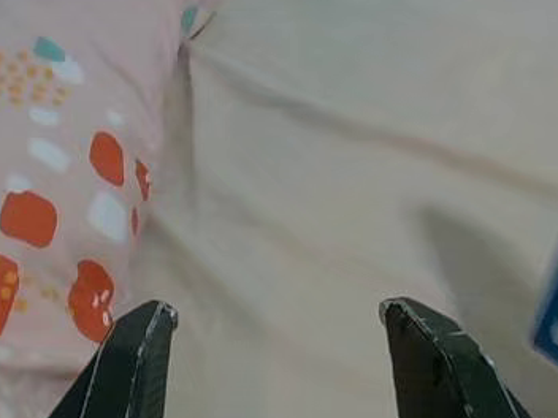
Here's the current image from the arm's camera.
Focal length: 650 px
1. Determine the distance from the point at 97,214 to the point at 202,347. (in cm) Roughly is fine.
~9cm
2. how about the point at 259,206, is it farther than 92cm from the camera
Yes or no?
no
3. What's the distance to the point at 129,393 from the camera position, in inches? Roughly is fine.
~3in
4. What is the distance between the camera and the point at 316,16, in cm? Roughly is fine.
~64cm
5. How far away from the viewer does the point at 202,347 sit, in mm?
~354mm
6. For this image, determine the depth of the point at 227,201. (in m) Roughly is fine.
~0.44m
